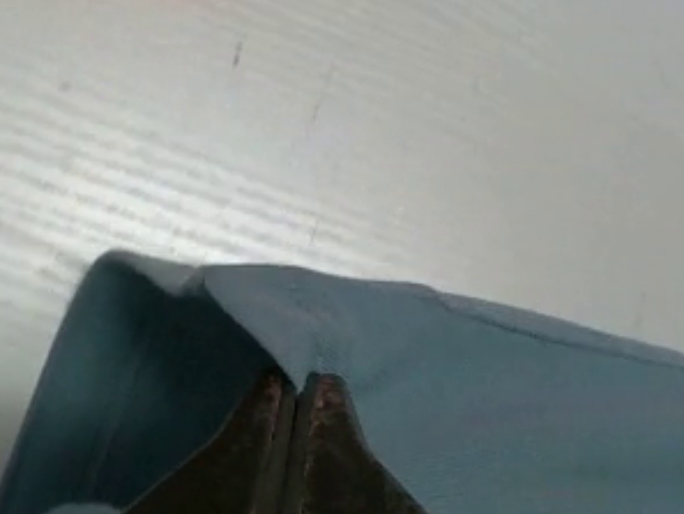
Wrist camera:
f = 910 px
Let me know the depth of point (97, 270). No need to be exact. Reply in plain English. Its depth is about 22 centimetres.
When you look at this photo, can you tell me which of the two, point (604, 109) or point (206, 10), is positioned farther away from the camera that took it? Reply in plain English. It would be point (604, 109).
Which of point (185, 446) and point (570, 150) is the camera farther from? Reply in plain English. Point (570, 150) is the farther one.
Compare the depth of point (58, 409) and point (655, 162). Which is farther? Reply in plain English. Probably point (655, 162).
